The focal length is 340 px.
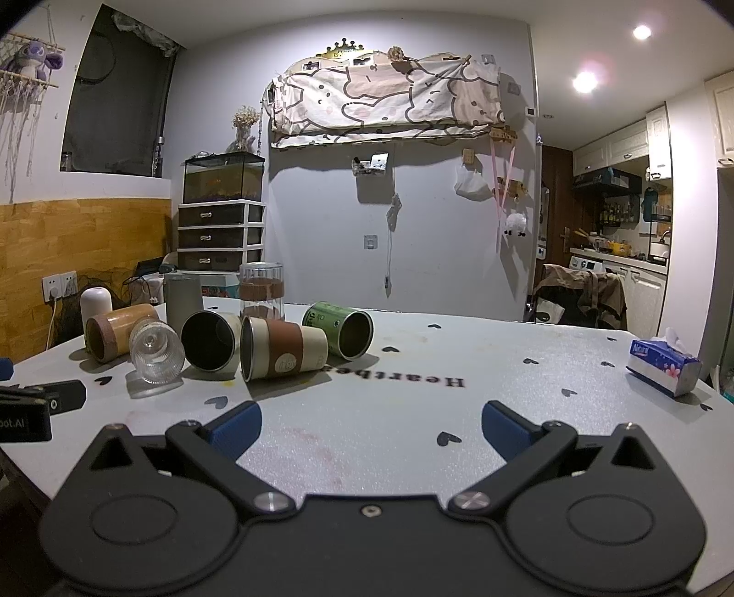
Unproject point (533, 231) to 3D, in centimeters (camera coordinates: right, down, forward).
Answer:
(63.8, -34.8, 123.0)

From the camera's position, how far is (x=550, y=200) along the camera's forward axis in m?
3.06

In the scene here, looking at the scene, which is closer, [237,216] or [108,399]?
[108,399]

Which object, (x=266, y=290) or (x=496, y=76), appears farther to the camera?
(x=496, y=76)

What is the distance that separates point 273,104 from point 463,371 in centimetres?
135.9

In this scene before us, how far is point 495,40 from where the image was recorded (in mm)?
1032

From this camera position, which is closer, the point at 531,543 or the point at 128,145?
the point at 531,543

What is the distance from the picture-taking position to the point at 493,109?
1074 millimetres

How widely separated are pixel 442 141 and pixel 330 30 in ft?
2.50

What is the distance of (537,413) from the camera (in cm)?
35.5

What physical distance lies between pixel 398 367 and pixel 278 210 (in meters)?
1.12

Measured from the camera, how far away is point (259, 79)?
121.4cm

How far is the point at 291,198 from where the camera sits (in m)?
1.35

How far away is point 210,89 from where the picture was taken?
1251 mm

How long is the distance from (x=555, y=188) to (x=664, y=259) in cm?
179.1

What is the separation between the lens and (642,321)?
1.72 metres

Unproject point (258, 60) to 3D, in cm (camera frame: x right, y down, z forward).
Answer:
(-54.5, -121.1, 119.0)

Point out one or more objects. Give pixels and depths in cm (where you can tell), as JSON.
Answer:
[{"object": "sleeved cup", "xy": [283, 347], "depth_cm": 39.7}, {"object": "glass", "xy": [157, 353]}, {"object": "tissue pack", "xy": [663, 368], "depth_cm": 37.7}]
